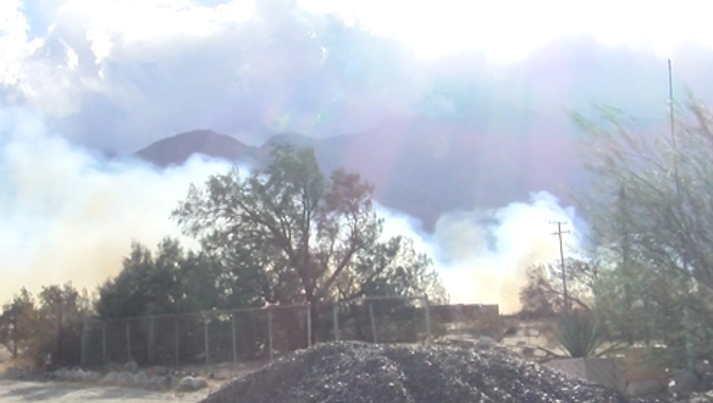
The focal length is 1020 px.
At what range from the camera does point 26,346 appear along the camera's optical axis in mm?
45681

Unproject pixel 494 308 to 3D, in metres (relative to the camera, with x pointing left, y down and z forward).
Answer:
(-7.21, 5.65, 54.66)

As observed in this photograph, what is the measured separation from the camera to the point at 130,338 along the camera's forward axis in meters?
39.4

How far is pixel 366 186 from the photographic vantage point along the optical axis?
43.3 metres

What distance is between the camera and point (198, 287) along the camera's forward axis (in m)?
42.1

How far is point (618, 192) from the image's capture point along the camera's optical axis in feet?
51.2

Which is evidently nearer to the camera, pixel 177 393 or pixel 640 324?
pixel 640 324

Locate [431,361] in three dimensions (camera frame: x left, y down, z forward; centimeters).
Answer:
(-98, 213, 1372)

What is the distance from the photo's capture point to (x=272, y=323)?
107ft

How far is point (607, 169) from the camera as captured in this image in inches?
618

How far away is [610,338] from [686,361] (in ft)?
8.51

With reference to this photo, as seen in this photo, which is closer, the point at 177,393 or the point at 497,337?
the point at 177,393

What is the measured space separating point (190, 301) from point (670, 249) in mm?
29855

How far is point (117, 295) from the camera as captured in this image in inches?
1718

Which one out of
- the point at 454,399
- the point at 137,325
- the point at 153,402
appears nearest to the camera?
the point at 454,399

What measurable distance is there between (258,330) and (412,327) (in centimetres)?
509

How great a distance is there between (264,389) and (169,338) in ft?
78.8

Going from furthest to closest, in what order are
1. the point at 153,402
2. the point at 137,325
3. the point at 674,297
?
the point at 137,325 > the point at 153,402 > the point at 674,297

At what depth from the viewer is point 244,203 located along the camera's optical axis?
42.7m

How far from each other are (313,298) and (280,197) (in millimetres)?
4422

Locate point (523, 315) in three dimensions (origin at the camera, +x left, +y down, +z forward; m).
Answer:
(-10.04, 6.94, 63.13)

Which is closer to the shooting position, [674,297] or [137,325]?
[674,297]

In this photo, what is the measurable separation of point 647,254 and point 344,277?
92.1 ft
